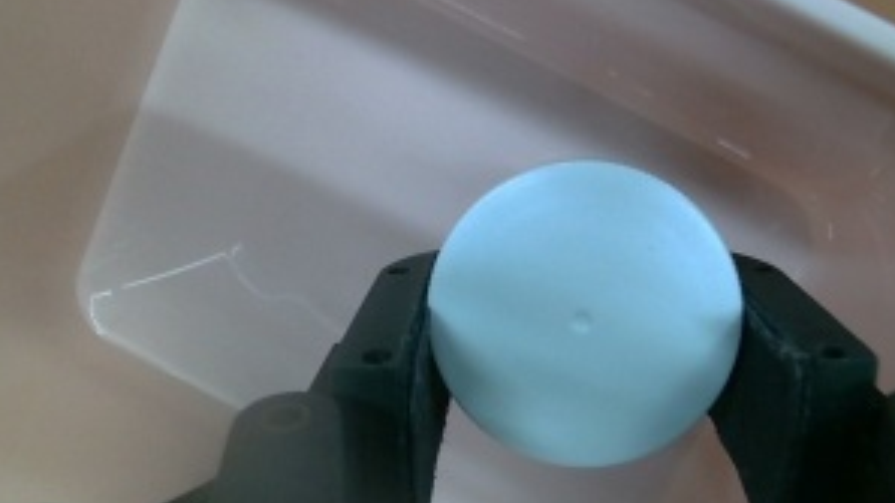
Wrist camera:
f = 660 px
Quick check: width of the ball? I need it in centimetres. Format: JSON
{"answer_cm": 3.9}
